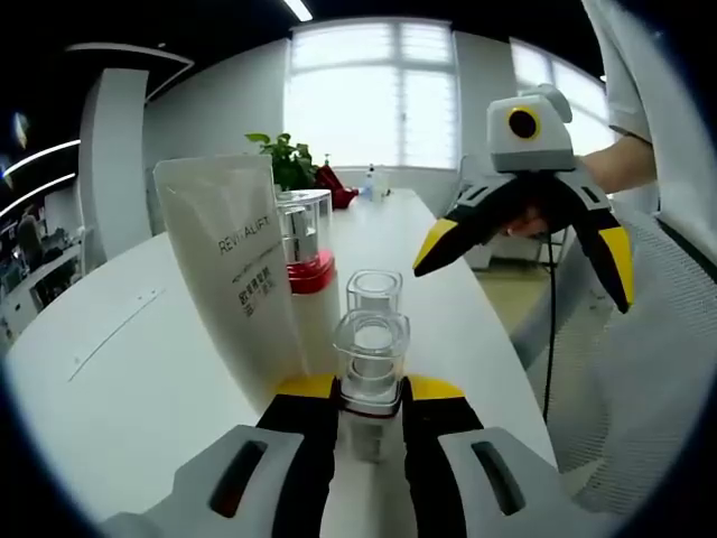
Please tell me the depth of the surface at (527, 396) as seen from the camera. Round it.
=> 7 inches
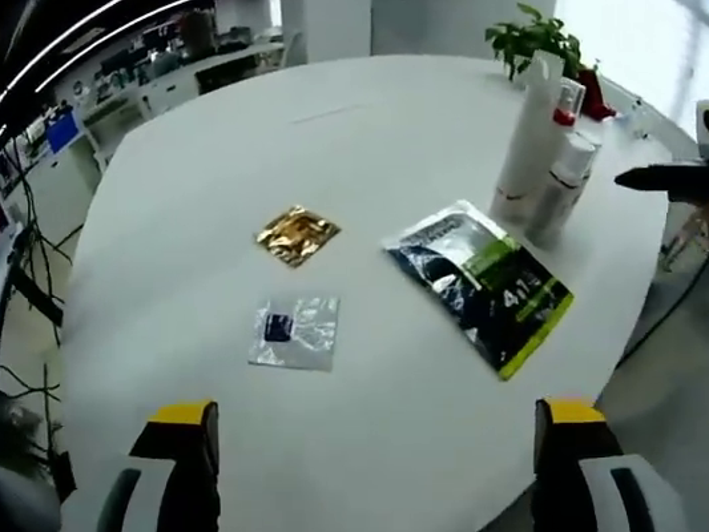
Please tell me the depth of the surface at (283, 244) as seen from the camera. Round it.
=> 11 inches
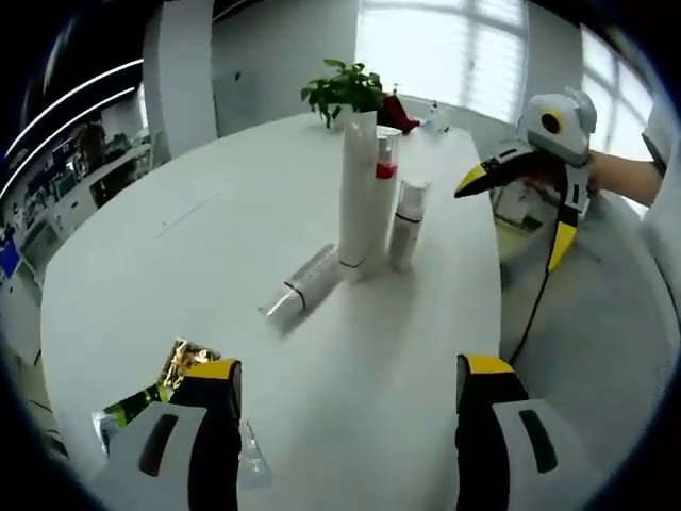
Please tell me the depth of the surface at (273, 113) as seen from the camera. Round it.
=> 98 inches
